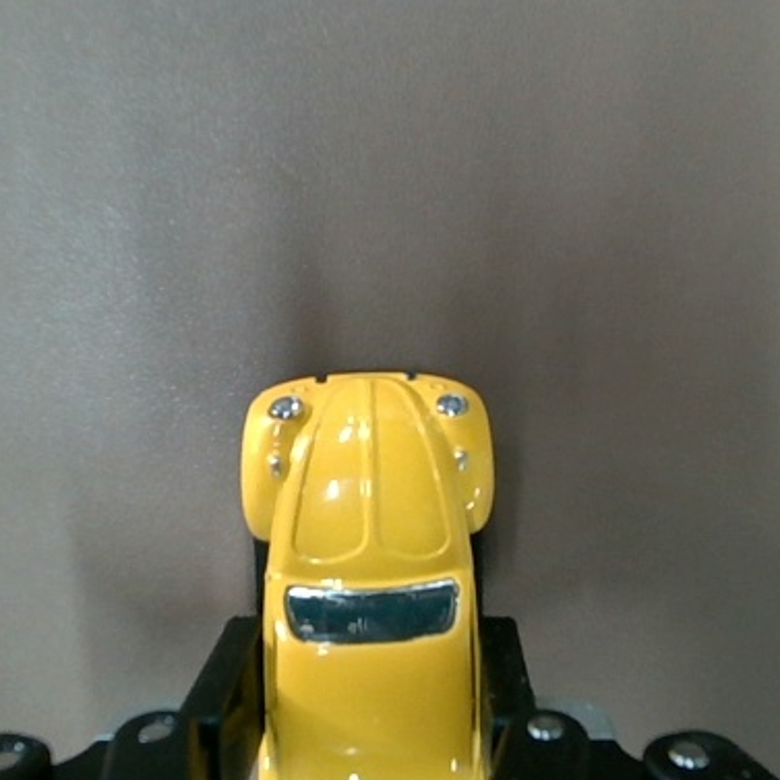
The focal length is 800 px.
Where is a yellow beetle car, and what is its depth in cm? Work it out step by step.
Pixel: (365, 481)
Edge pixels: (263, 608), (476, 608)
Size in pixels = 476 - 263 = 213 px
Physical size: about 3.6 cm
Depth = focal length * physical size / size in pixels = 800 * 3.6 / 213 = 13.5 cm
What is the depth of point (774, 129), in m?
0.166
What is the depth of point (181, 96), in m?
0.153
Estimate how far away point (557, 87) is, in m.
0.160
